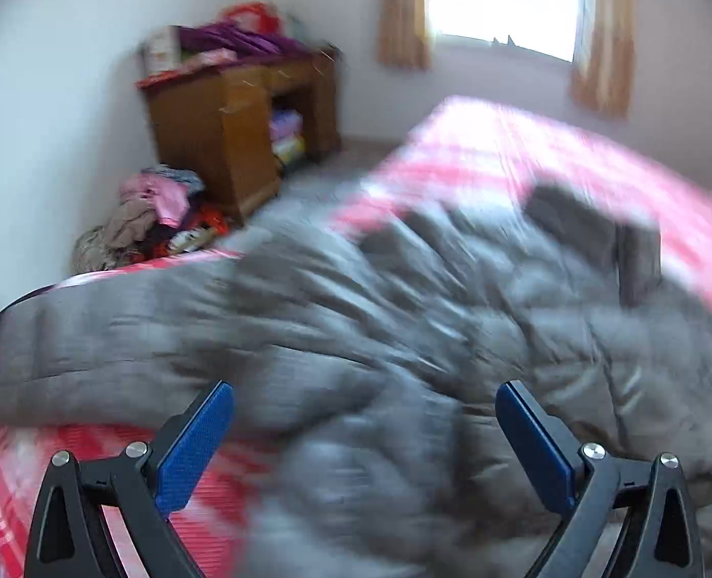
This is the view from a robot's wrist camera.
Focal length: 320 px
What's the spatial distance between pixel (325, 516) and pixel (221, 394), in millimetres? 76 mm.
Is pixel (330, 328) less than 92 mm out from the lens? No.
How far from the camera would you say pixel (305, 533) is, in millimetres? 109 mm.
